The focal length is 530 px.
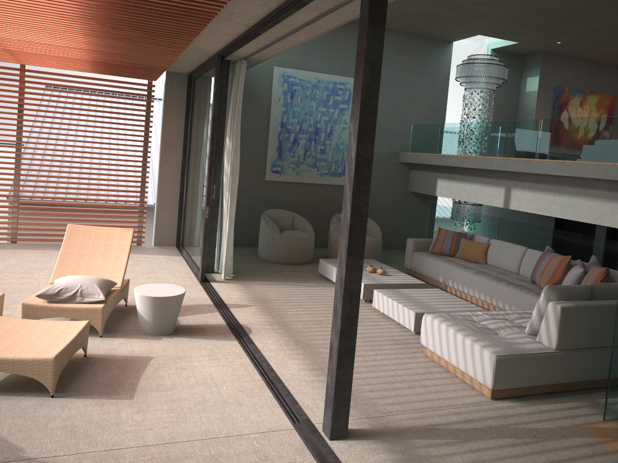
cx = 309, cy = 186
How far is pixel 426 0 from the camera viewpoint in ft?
27.2

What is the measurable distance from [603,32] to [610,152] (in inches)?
151

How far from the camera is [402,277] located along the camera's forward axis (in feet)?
23.3

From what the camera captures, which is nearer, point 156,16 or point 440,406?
point 440,406

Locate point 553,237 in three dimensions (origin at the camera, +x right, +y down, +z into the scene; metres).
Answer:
(3.64, 0.75, 7.92)

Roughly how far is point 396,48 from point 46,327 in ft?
27.0

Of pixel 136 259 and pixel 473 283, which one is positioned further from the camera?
pixel 136 259

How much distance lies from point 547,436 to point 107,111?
25.1ft

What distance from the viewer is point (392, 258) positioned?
979cm

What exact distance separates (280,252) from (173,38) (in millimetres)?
4186

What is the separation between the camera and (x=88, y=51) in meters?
6.39

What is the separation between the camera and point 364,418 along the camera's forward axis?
11.9 ft

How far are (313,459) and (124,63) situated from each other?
5.67m

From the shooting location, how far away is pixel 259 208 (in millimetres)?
9707

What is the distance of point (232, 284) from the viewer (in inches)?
273

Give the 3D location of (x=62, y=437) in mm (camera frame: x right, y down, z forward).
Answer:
(-1450, 1479, 3138)

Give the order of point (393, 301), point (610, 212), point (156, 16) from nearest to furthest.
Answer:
point (156, 16)
point (393, 301)
point (610, 212)

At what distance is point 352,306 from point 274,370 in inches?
54.0

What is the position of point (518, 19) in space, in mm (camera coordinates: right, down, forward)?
(3491, -2786, 8878)

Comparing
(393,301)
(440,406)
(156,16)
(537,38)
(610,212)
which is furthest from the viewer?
(537,38)

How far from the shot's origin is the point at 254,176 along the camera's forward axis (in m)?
9.62

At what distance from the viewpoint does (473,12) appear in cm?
869

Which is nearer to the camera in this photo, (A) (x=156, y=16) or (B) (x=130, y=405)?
(B) (x=130, y=405)
